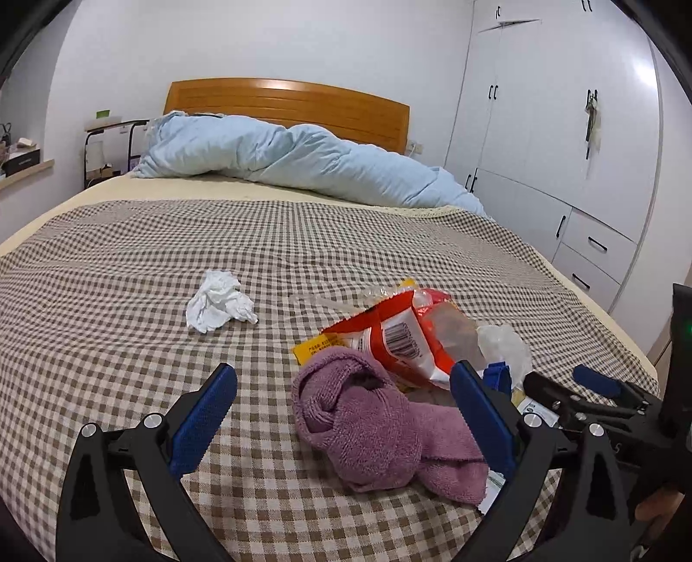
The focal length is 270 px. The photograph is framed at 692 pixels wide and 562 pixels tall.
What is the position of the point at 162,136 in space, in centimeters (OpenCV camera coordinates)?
(-80.4, -69.0, 83.7)

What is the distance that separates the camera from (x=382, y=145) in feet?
5.64

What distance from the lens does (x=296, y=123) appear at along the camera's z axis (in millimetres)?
1516

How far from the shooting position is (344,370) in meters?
0.13

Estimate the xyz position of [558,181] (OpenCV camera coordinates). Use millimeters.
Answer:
(1135, -572, 964)

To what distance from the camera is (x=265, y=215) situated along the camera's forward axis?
554 mm

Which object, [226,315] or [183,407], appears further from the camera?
[226,315]

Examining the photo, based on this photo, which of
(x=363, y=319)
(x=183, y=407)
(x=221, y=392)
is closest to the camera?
(x=183, y=407)

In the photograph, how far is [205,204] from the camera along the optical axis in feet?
1.86

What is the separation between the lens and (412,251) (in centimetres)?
49.5

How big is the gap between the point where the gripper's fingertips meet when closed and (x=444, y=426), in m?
0.08

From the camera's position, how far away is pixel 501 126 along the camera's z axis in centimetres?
128.9

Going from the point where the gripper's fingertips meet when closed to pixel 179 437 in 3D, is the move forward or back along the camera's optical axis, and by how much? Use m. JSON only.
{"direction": "back", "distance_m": 0.071}

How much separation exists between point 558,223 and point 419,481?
57.48 inches

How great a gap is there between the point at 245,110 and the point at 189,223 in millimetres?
1454

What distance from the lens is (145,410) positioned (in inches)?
5.08

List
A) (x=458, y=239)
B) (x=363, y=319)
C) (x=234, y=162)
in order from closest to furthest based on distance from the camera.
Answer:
(x=363, y=319) < (x=458, y=239) < (x=234, y=162)

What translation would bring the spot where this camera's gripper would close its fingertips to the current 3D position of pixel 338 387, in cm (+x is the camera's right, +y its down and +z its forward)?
(-0.2, 1.2, -0.6)

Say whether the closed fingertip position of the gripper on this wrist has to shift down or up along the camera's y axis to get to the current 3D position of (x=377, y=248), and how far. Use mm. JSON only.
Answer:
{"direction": "up", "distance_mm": 114}

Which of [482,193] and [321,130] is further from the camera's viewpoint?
[482,193]

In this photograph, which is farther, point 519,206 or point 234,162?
point 519,206

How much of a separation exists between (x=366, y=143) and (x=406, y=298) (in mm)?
1871

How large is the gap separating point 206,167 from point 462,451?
1087 mm

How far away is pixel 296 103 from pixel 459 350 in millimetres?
1853

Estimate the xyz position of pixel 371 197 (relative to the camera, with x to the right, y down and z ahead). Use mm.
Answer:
(90, -291, 793)

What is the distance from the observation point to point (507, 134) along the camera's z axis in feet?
4.14

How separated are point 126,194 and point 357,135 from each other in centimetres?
153.6
